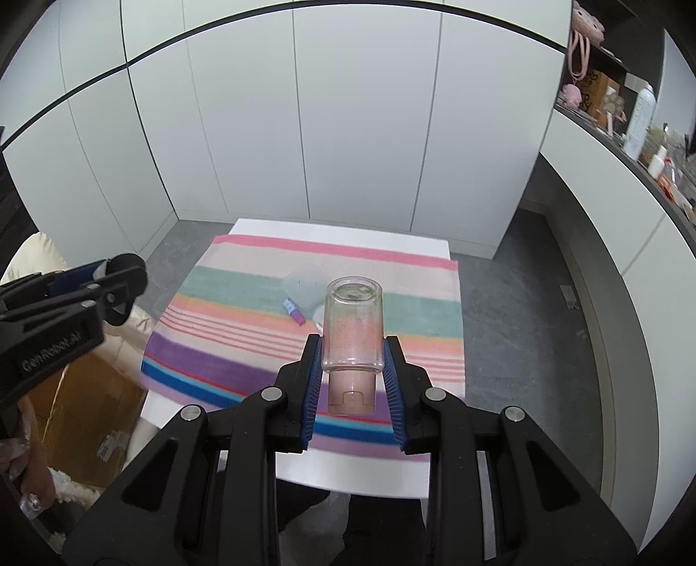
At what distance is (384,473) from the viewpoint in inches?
12.25

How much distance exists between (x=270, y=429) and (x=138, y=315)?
0.526 metres

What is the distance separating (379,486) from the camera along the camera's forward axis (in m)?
0.298

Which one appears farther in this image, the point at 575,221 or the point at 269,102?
the point at 575,221

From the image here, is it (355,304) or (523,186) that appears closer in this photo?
(355,304)

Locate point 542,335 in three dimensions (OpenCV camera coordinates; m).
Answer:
(0.835, 0.259, 0.918)

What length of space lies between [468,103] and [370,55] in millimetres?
356

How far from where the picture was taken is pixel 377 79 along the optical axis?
27.69 inches

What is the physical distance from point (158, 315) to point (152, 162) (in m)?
0.823

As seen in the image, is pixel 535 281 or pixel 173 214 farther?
pixel 173 214

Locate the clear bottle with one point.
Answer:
(353, 326)

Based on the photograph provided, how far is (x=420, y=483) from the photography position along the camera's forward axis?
29.7 cm

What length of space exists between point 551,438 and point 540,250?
1.013m

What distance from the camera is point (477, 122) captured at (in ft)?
2.413

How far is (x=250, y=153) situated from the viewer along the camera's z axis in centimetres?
100.3

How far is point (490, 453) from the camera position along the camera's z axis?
6.1 centimetres

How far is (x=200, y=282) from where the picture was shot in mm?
531

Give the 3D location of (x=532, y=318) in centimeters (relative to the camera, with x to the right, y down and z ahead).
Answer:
(81.2, 19.4, 97.3)

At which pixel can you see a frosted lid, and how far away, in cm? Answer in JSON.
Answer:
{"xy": [305, 285], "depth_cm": 49.9}

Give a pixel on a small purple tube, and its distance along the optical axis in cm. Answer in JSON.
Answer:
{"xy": [294, 311], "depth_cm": 47.3}
